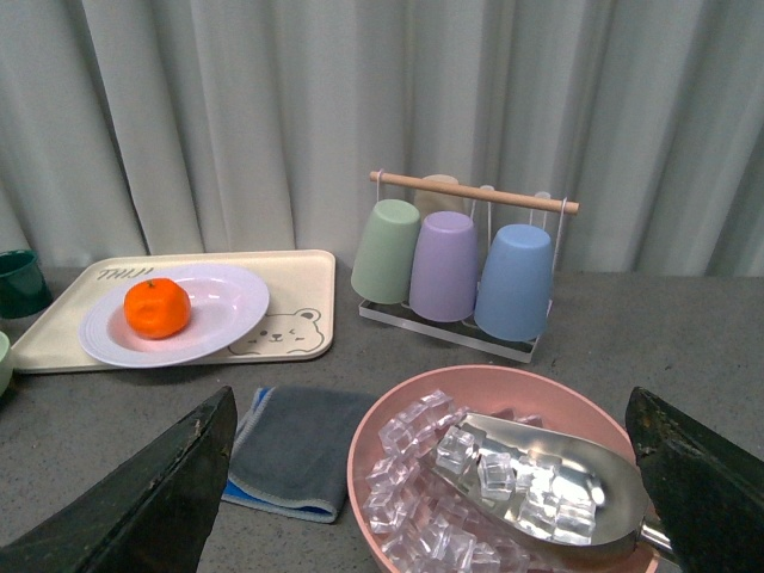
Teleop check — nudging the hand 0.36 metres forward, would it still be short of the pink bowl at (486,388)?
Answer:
No
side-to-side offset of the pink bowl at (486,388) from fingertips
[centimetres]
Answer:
right by 7.8
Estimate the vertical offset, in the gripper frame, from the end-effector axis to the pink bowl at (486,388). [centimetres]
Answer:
down by 19.9
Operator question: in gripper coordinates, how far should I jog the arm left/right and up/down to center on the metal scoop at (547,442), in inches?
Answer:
right by 4.3, down by 7.6
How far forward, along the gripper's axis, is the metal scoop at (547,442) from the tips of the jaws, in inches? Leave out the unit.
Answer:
6.5
